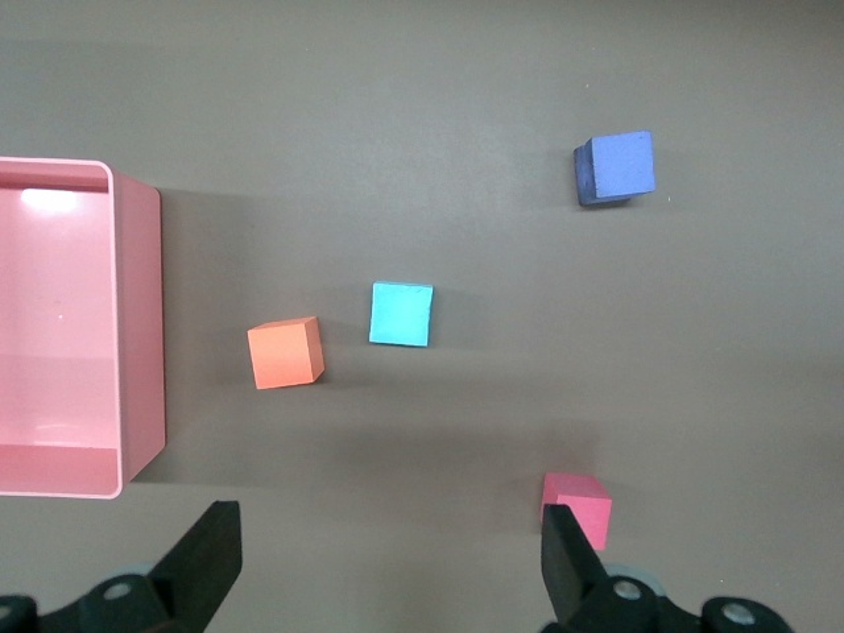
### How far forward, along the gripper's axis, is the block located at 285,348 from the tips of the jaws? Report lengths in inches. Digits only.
13.9

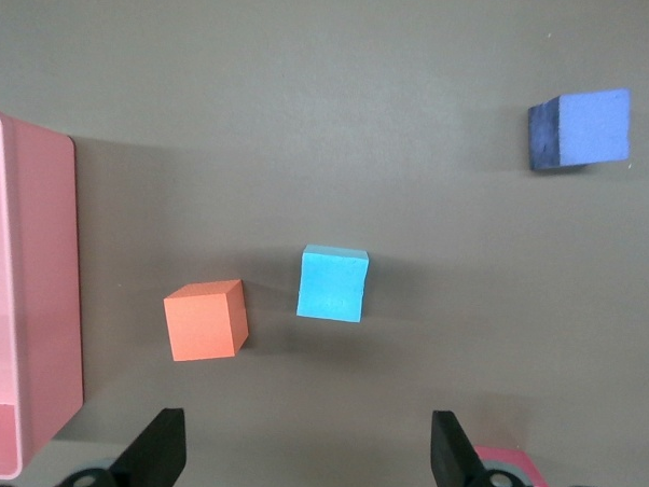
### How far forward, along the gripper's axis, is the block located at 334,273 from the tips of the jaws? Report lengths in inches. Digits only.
8.5

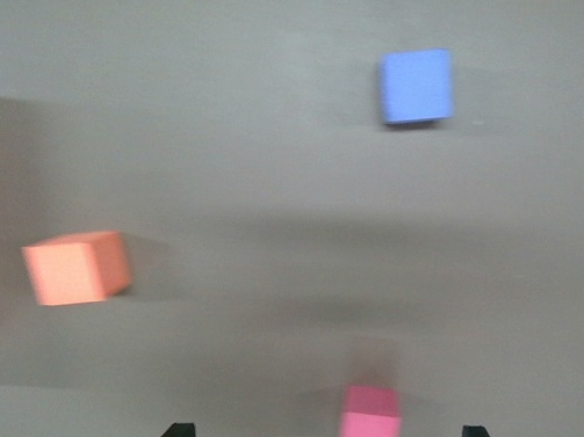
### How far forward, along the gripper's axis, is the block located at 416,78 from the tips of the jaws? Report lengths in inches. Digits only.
10.3

